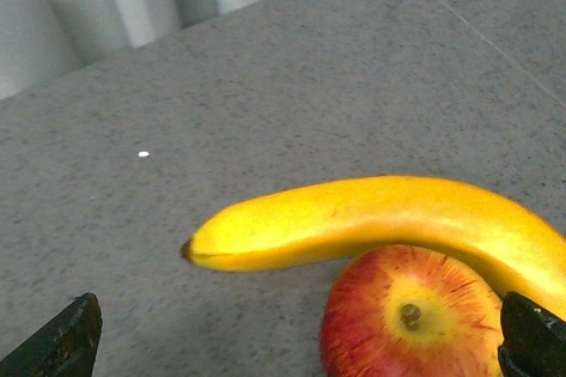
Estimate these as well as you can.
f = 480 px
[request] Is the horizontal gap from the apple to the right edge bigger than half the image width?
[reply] No
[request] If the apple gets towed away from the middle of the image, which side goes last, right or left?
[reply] Left
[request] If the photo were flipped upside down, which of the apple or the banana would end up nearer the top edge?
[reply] The apple
